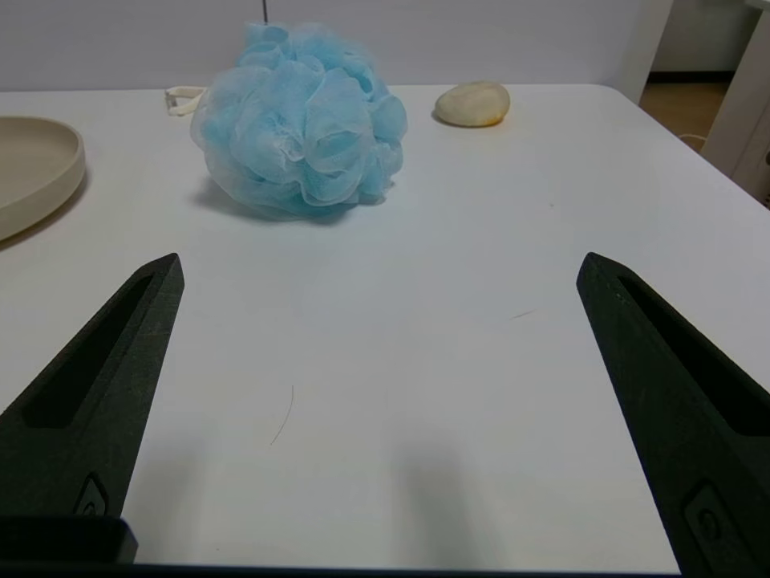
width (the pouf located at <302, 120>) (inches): 5.4
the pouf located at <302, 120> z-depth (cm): 31.5
